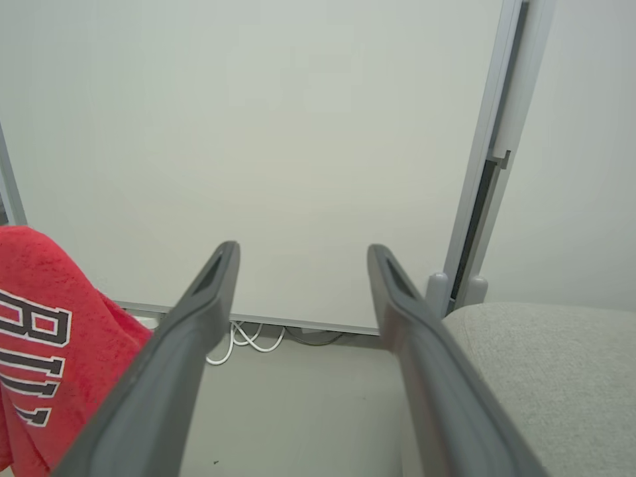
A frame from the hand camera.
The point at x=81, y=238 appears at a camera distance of 0.741 metres.
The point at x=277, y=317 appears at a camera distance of 0.785 metres.
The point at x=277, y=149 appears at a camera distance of 0.621 metres.
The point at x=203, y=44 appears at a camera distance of 0.555 metres.
